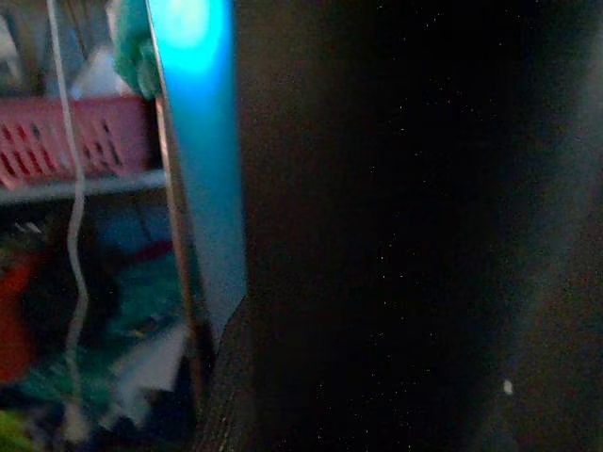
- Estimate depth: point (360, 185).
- around 43 mm
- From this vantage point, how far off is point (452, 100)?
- around 39 mm
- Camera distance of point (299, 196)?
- around 46 mm
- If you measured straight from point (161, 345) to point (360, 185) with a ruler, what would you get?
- around 738 mm
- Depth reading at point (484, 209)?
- around 41 mm
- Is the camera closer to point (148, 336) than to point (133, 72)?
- no
